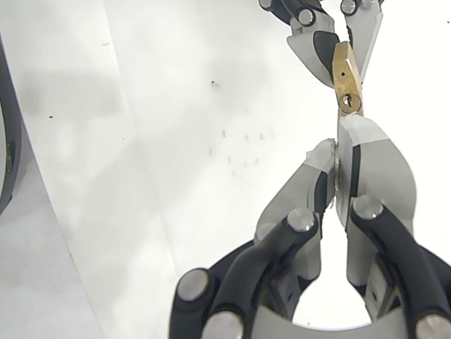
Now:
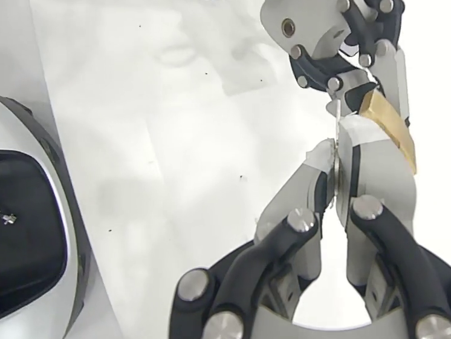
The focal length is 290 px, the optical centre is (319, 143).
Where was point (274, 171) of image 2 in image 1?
[252, 82]
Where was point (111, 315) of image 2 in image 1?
[45, 213]
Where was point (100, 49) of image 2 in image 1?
out of view
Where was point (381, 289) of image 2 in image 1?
on the gripper
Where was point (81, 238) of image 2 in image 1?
[11, 124]
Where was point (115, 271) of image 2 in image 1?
[57, 164]
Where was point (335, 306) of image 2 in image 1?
hidden
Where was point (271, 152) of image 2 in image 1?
[251, 60]
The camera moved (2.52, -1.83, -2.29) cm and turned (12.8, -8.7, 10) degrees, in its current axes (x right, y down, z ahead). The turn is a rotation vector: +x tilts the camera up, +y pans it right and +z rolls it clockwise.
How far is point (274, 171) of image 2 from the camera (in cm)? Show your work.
Same point in image 1: (252, 82)
Lens distortion: small
With the camera's turn undone = (252, 82) rotated by (-12.8, 8.7, -10) degrees = (294, 156)
Disparity in x = 294 - 274 = 20 px
Pixels from centre = 294 - 319 = -25 px
Depth = (focal length × move right - pixels from centre × move ahead) / disparity = (290 × 2.52 - (-25) × (-2.29)) / 20 = (730.8 - 57.25) / 20 = 673.55 / 20 = 33.7 cm
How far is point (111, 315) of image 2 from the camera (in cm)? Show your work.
Same point in image 1: (45, 213)
Lens distortion: too large to triangulate
Depth ≈ 83.3 cm
